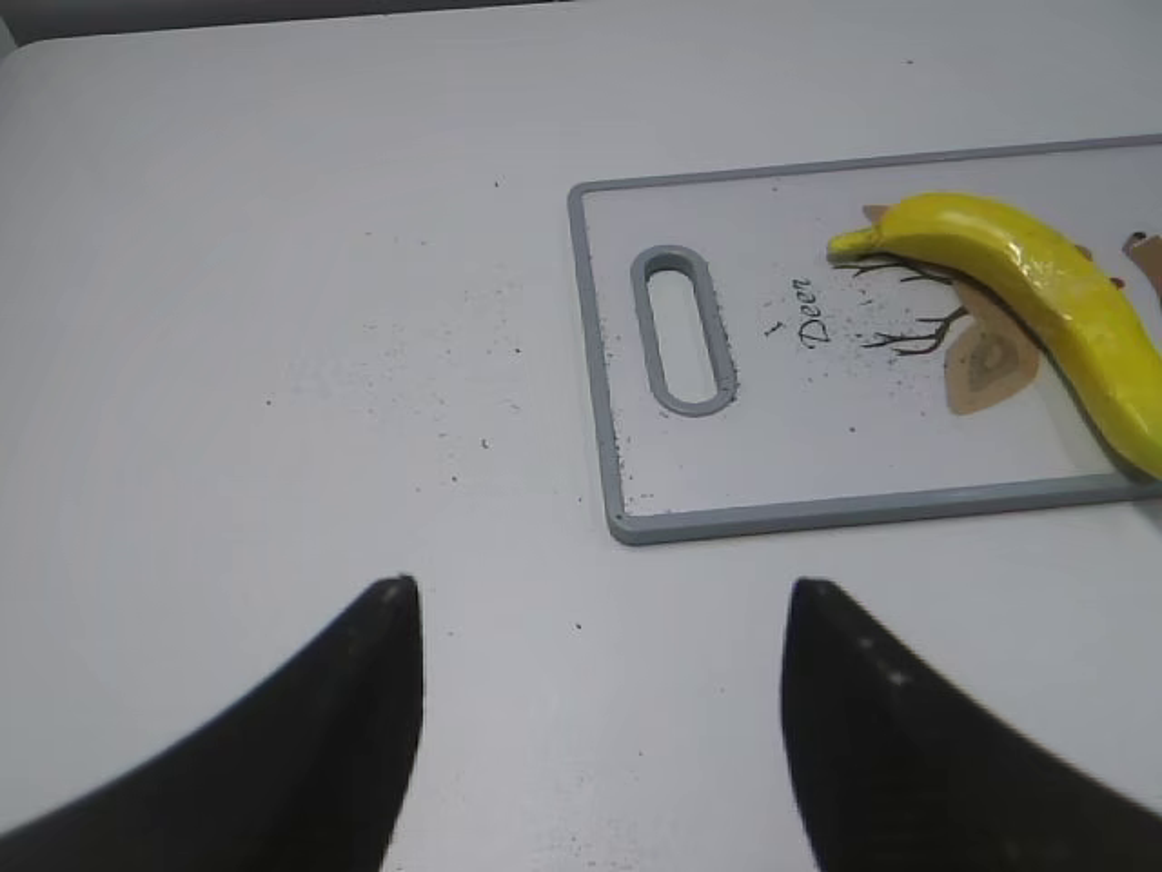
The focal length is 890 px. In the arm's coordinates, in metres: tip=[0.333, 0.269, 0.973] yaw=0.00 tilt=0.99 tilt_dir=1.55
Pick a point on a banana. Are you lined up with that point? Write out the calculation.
Banana: pixel (1066, 300)
Where the gripper would land if lowered vertically: below the picture
Offset right in the picture ≈ 0.212 m
Offset up in the picture ≈ 0.229 m
Picture right, in the arm's axes = (cos(yaw), sin(yaw)) = (cos(0.00), sin(0.00)) = (1.000, 0.000)
Picture up, in the arm's axes = (-sin(yaw), cos(yaw)) = (0.000, 1.000)
Move = offset right × picture right + offset up × picture up = 0.212 × (1.000, 0.000) + 0.229 × (0.000, 1.000) = (0.212, 0.229) m
Goal = tip + move = (0.333, 0.269) + (0.212, 0.229) = (0.545, 0.498) m
Distance to move = √(0.212² + 0.229²) = 0.312 m
Lined up (within 0.02 m)? 0.312 ≥ 0.02, so no
